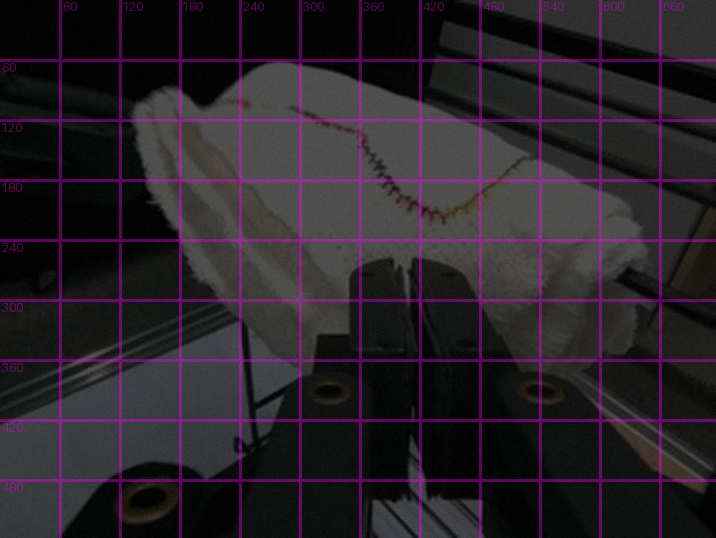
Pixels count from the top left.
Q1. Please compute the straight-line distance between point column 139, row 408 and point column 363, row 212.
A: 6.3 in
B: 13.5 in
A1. B

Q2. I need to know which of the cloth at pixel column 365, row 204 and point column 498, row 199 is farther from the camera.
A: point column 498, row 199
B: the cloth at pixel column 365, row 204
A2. B

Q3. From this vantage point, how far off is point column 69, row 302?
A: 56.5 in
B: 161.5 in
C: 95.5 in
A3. A

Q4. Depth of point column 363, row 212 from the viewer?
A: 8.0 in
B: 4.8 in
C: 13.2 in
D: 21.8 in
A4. B

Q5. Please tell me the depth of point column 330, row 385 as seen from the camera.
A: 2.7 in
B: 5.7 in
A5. A

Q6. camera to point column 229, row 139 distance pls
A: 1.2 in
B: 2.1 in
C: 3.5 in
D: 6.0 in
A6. D

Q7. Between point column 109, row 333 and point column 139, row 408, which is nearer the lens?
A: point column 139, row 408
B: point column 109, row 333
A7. A

